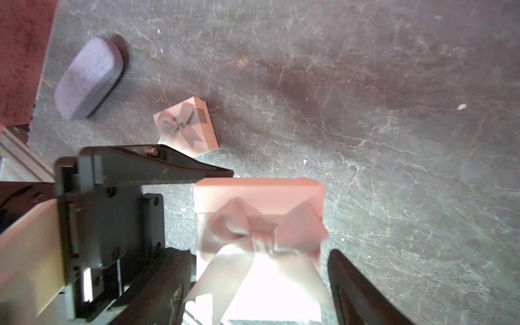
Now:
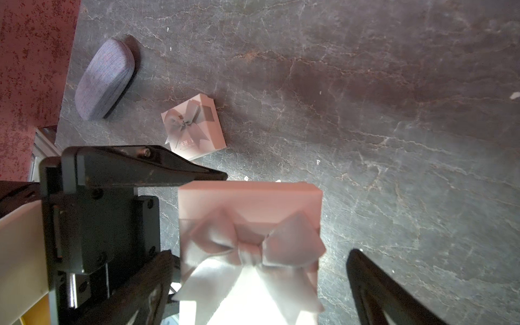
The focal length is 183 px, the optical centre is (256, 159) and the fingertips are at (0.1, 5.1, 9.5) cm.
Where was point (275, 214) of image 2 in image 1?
[283, 205]
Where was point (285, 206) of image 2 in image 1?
[292, 198]
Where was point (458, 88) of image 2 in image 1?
[419, 99]
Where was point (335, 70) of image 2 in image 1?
[320, 79]
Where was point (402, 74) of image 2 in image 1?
[376, 86]
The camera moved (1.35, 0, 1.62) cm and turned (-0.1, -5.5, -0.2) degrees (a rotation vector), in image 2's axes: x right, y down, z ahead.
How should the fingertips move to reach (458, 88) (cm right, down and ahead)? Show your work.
Same point in image 1: (419, 99)
Lens distortion: small
With the camera's turn undone = (419, 99) rotated by (0.1, 5.5, 0.2) degrees = (454, 93)
Disparity in y = 93 - 88 = 5 px, too small to triangulate
Depth by eye ≈ 18.1 cm
Right of the camera ≈ 20.1 cm
Down from the camera ≈ -6.5 cm
Offset = (right, down, depth) - fingertips = (20.1, -6.5, 18.1) - (0.1, 5.1, 9.5) = (20.0, -11.6, 8.6) cm
If I closed now, would that point be between the fingertips? no
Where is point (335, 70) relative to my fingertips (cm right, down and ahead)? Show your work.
Same point in image 1: (320, 79)
Lens distortion: small
With the camera's turn undone = (320, 79) rotated by (0.1, 5.5, 0.2) degrees = (341, 76)
Disparity in x = 341 - 335 = 6 px, too small to triangulate
Depth by eye ≈ 21.7 cm
Right of the camera ≈ 9.4 cm
Down from the camera ≈ -9.9 cm
Offset = (right, down, depth) - fingertips = (9.4, -9.9, 21.7) - (0.1, 5.1, 9.5) = (9.3, -15.0, 12.2) cm
If I closed now, would that point be between the fingertips? no
